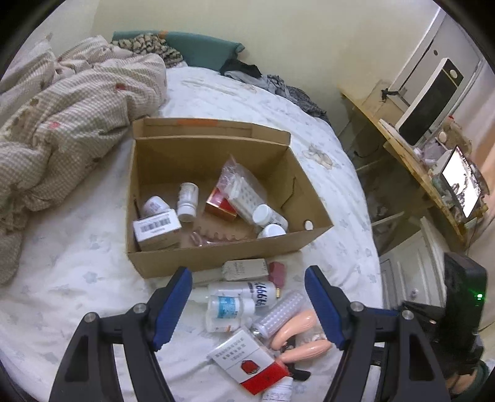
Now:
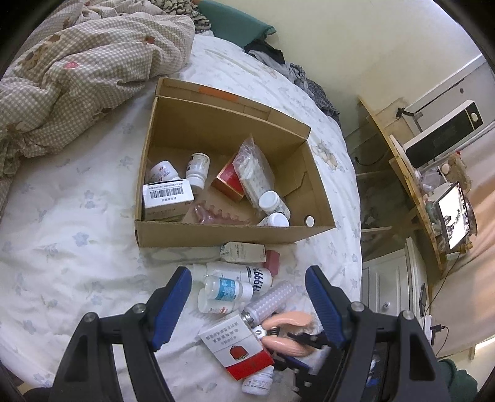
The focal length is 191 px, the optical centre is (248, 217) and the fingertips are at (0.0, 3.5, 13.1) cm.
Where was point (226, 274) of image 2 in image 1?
[227, 293]
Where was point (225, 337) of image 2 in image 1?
[234, 353]
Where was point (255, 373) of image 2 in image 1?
[271, 386]
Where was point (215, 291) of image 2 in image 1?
[216, 310]
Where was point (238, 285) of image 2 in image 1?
[238, 301]
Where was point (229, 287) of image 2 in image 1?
[229, 304]
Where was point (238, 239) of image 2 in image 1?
[236, 257]
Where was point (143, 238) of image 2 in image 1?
[142, 268]
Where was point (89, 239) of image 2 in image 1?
[98, 277]
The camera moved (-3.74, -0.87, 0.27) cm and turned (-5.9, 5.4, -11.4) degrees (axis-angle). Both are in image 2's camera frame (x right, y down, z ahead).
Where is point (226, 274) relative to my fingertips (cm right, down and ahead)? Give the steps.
Same point in image 1: (227, 293)
Lens distortion: small
Corrected for the turn = (227, 293) rotated by (5.9, -5.4, 11.4) degrees = (197, 265)
Shift in x = 197 - 226 = -29 px
Pixels from centre = 197 - 248 = -51 px
Depth = (focal length * move right - pixels from centre * move ahead) / shift = (191 * (-3.74) - (-51) * 0.27) / (-29) = (-714.34 - (-13.77)) / (-29) = -700.57 / (-29) = 24.2 cm
Right of the camera ≈ -2.9 cm
Down from the camera ≈ 7.4 cm
From the fingertips = (right, down, depth) - fingertips = (-2.9, 7.4, 24.2) - (0.0, 3.5, 13.1) = (-2.9, 3.9, 11.1) cm
Would the fingertips close on that exact spot? no
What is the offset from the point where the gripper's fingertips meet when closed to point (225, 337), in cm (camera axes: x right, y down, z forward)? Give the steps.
Same point in image 1: (234, 353)
Lens distortion: too large to triangulate
Depth by eye ≈ 19.5 cm
Right of the camera ≈ -2.7 cm
Down from the camera ≈ 14.2 cm
From the fingertips = (right, down, depth) - fingertips = (-2.7, 14.2, 19.5) - (0.0, 3.5, 13.1) = (-2.7, 10.7, 6.4) cm
Would the fingertips close on that exact spot? no
